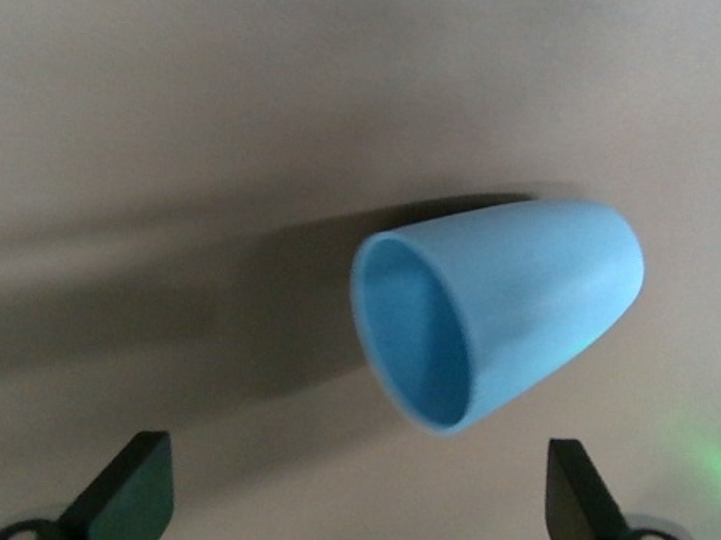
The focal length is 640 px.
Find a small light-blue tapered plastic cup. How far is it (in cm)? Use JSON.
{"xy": [473, 303], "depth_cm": 19.5}
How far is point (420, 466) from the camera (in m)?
0.331
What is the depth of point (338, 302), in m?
0.258
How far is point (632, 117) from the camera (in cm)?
30.0
